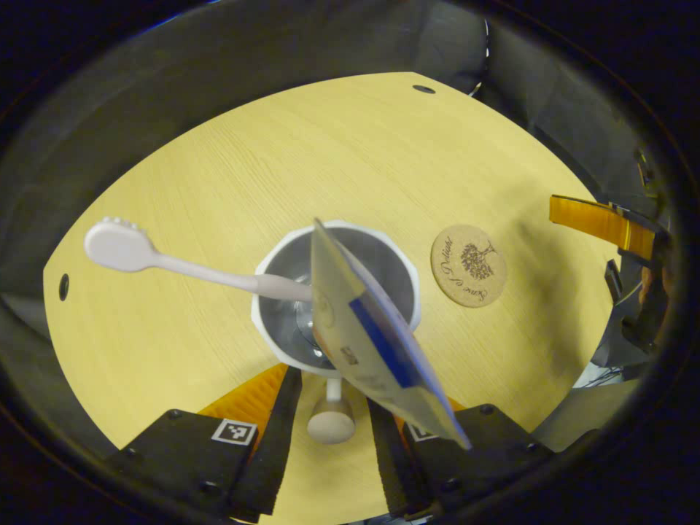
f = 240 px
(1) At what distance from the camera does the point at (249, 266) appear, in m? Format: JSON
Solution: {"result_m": 0.202}
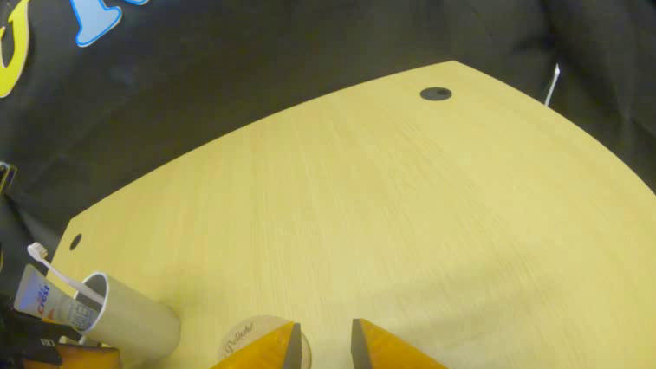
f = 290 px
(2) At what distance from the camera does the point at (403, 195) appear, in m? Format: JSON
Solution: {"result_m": 0.282}
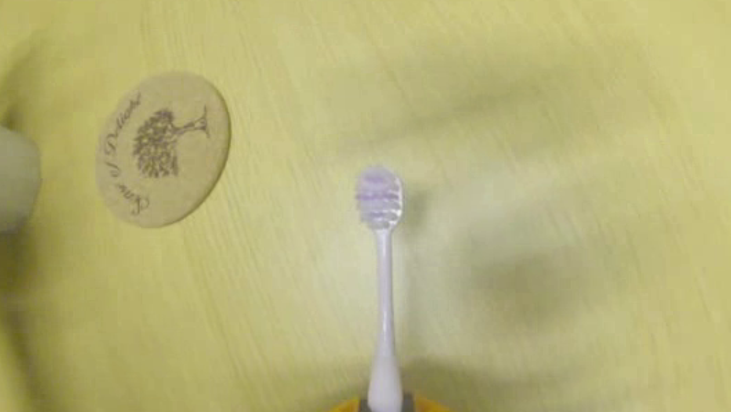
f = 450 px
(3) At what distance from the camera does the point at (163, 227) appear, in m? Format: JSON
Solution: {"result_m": 0.213}
